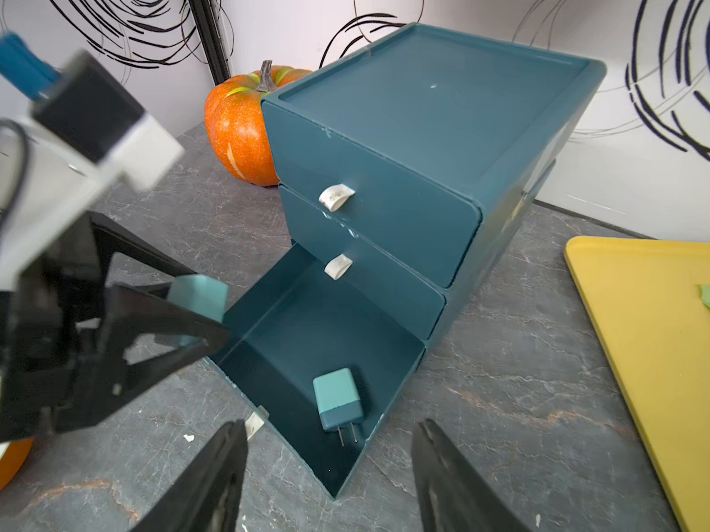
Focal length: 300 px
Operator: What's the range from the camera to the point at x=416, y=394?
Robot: 32 cm
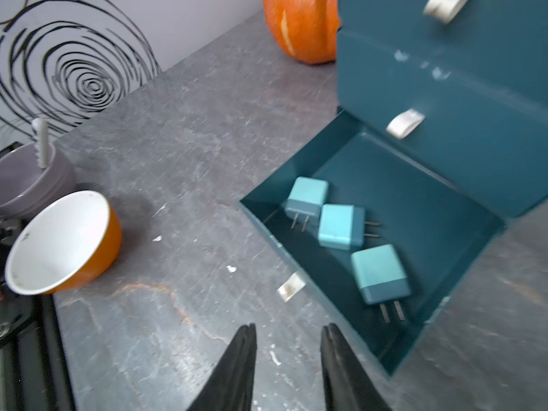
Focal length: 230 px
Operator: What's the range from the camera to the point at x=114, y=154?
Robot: 43 cm
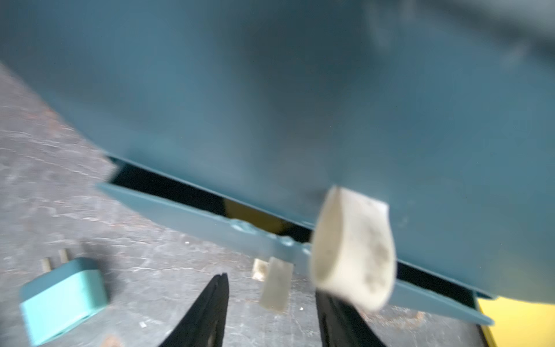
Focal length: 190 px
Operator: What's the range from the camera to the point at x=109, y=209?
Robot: 21 cm
